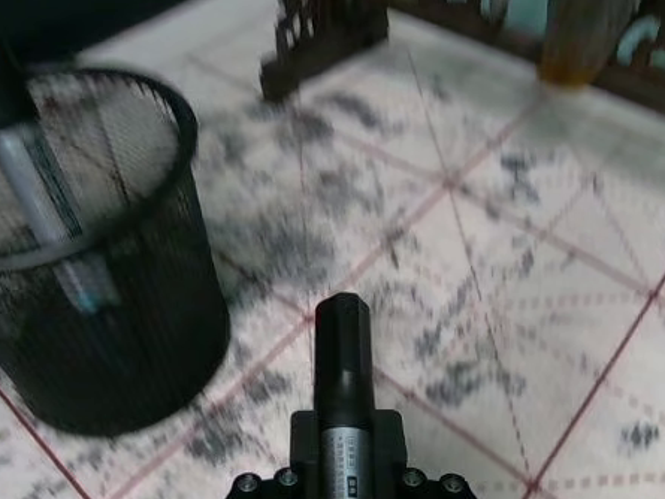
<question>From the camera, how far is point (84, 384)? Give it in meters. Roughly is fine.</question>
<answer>Roughly 0.18 m</answer>
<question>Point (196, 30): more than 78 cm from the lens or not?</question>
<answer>Nope</answer>
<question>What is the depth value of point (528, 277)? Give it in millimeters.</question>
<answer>Roughly 250 mm</answer>
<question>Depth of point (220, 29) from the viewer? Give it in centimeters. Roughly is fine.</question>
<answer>Roughly 39 cm</answer>
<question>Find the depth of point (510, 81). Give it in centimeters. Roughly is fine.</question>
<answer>Roughly 34 cm</answer>
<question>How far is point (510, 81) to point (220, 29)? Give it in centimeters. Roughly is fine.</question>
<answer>Roughly 19 cm</answer>
